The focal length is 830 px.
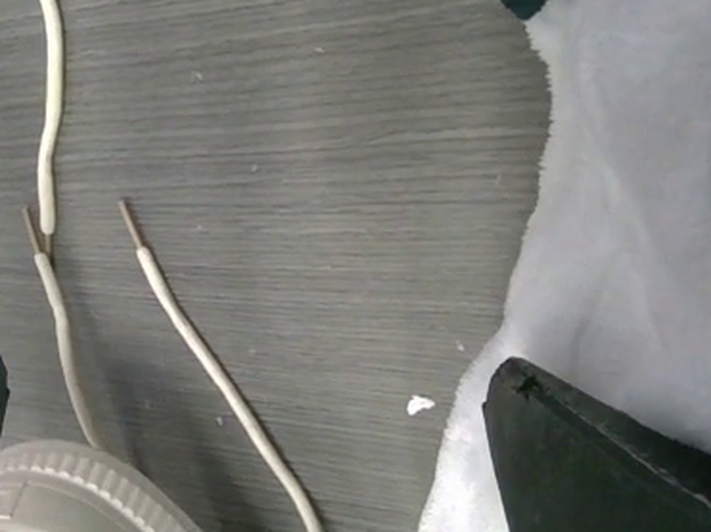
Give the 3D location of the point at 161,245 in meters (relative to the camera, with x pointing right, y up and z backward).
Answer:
(-0.072, 0.007, -0.300)

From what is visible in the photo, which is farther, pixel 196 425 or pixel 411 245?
pixel 196 425

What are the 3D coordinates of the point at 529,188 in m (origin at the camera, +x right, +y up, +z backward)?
(0.048, 0.022, -0.242)

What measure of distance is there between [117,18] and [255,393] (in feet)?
0.466

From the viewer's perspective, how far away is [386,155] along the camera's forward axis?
25.5cm

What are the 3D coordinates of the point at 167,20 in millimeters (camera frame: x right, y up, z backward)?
(-62, 81, -267)

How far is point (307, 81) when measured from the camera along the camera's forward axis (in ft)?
0.842

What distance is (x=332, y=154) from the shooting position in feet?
0.858

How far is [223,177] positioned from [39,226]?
0.092 meters

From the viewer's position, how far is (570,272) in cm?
14.8

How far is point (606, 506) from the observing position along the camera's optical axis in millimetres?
102

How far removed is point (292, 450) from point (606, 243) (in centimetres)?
19.7

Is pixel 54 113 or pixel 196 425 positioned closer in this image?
pixel 54 113

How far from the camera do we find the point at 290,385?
0.981 ft

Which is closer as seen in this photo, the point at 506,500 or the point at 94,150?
the point at 506,500

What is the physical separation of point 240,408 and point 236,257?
0.199 feet

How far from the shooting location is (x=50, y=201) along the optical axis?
311 millimetres

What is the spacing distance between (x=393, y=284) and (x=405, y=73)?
0.066m

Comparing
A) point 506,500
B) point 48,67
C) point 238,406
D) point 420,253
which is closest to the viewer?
point 506,500

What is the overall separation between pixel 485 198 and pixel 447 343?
50mm

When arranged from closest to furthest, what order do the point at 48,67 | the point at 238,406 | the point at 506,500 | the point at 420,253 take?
1. the point at 506,500
2. the point at 420,253
3. the point at 48,67
4. the point at 238,406

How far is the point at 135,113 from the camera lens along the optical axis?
0.934ft

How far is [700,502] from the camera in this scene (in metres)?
0.084
